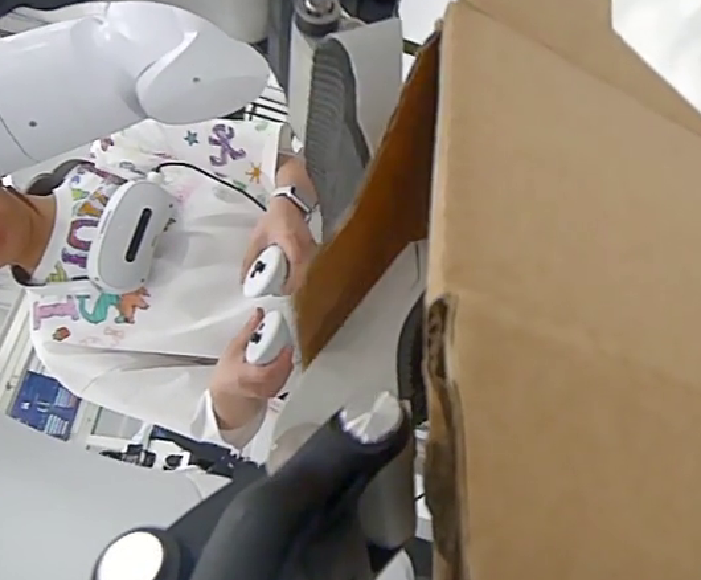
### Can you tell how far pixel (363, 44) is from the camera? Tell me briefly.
Relative to the camera, pixel (363, 44) sits at a depth of 12.8 centimeters.

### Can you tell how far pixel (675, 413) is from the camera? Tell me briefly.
Relative to the camera, pixel (675, 413) sits at a depth of 6.5 centimeters.

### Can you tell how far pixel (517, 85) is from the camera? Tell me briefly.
Relative to the camera, pixel (517, 85) sits at a depth of 9.6 centimeters.

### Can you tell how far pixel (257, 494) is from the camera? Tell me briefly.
Relative to the camera, pixel (257, 494) sits at a depth of 7.8 centimeters.

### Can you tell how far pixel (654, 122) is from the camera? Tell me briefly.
Relative to the camera, pixel (654, 122) sits at a depth of 10.6 centimeters.

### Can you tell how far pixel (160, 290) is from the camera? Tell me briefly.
Relative to the camera, pixel (160, 290) sits at a depth of 90.6 centimeters.

